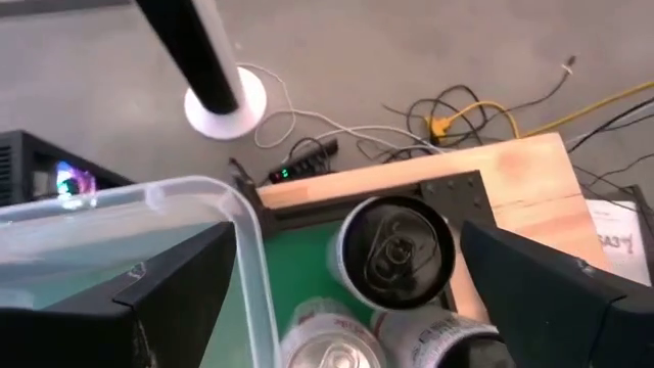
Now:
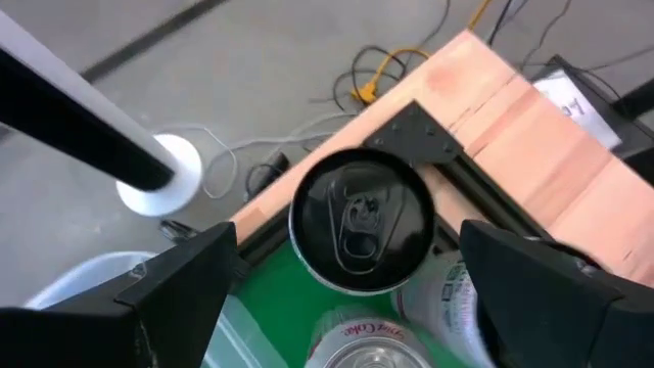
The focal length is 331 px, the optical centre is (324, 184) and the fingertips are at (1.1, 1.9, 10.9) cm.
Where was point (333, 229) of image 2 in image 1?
[372, 247]
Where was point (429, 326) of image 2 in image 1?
[396, 352]
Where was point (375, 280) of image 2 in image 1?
[380, 298]
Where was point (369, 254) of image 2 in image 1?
[388, 278]
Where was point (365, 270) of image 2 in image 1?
[378, 287]
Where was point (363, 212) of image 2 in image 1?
[400, 247]
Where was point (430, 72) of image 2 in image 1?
[504, 152]
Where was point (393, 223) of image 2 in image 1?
[417, 266]
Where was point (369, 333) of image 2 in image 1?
[352, 332]
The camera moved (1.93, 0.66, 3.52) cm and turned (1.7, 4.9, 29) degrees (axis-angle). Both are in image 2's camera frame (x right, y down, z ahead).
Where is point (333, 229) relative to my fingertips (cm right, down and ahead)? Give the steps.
Match in image 1: (372, 247)
Lens distortion: small
Corrected for the turn = (372, 247) rotated by (-1.7, -4.9, -29) degrees = (371, 232)
Parallax in x = 371 − 333 = 38 px
Pixels from centre = 371 − 324 = 47 px
Depth = (focal length × move right − pixels from centre × move ahead) ÷ parallax = (331 × 1.93 − 47 × 3.52) ÷ 38 = (638.83 − 165.44) ÷ 38 = 473.39 ÷ 38 = 12.5 cm
Right of the camera = (x − centre x) × depth ÷ focal length = (333 − 324) × 12.5 ÷ 331 = 0.3 cm
Down from the camera = (y − centre y) × depth ÷ focal length = (229 − 184) × 12.5 ÷ 331 = 1.7 cm
From the fingertips = (right, down, depth) − fingertips = (0.3, 1.7, 12.5) − (1.1, 1.9, 10.9) = (-0.8, -0.2, 1.6) cm
Would closing now pinch that exact spot? no
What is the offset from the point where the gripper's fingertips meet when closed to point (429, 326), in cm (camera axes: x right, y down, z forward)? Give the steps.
Match in image 1: (396, 352)
Lens distortion: small
Corrected for the turn = (396, 352) rotated by (-1.7, -4.9, -29) degrees = (442, 311)
Parallax in y = 311 − 326 = -15 px
Pixels from centre = 311 − 184 = 127 px
Depth = (focal length × move down − pixels from centre × move ahead) ÷ parallax = (331 × 0.66 − 127 × 3.52) ÷ (-15) = (218.46 − 447.04) ÷ (-15) = -228.58 ÷ (-15) = 15.2 cm
Right of the camera = (x − centre x) × depth ÷ focal length = (429 − 324) × 15.2 ÷ 331 = 4.8 cm
Down from the camera = (y − centre y) × depth ÷ focal length = (326 − 184) × 15.2 ÷ 331 = 6.5 cm
From the fingertips = (right, down, depth) − fingertips = (4.8, 6.5, 15.2) − (1.1, 1.9, 10.9) = (3.7, 4.6, 4.3) cm
Would closing now pinch that exact spot? no
